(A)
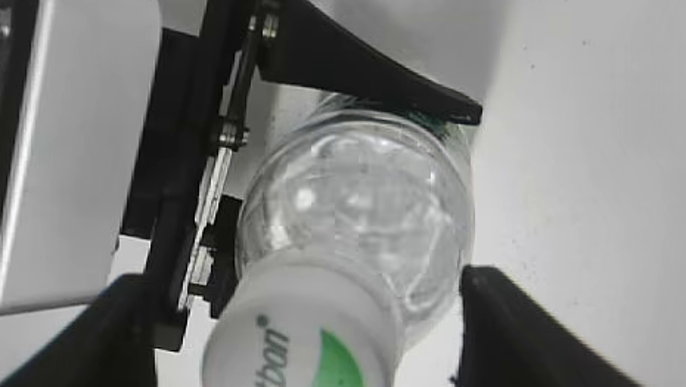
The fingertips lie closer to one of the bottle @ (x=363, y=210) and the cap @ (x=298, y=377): the cap.
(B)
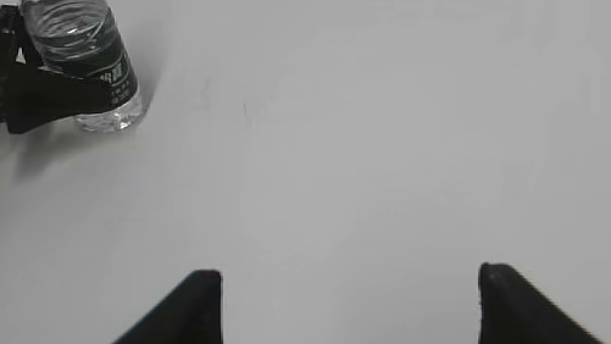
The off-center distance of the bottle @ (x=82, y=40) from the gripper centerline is 7.1 inches left.
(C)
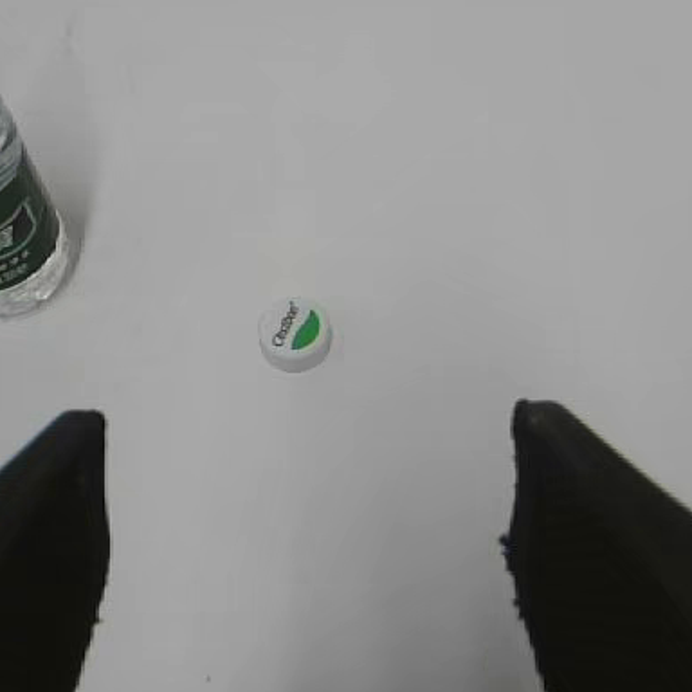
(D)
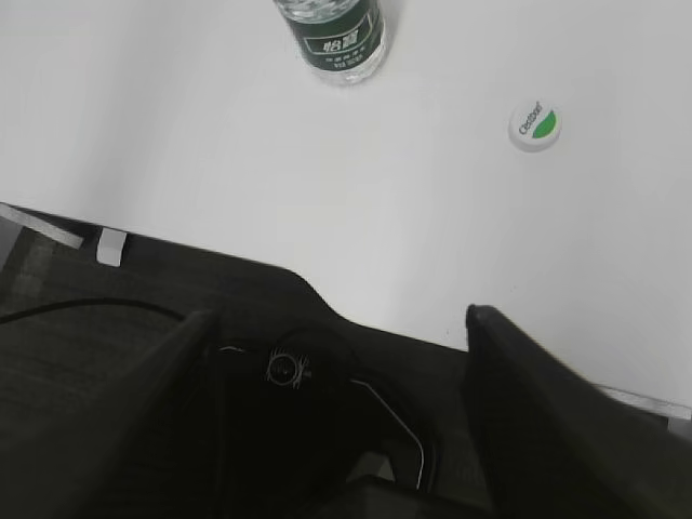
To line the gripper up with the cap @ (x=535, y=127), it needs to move 4.8 inches right.
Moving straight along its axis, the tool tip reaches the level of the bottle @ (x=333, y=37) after 9.1 inches.
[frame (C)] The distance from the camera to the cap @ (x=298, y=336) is 14.6 inches.
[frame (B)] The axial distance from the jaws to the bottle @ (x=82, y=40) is 12.8 inches.
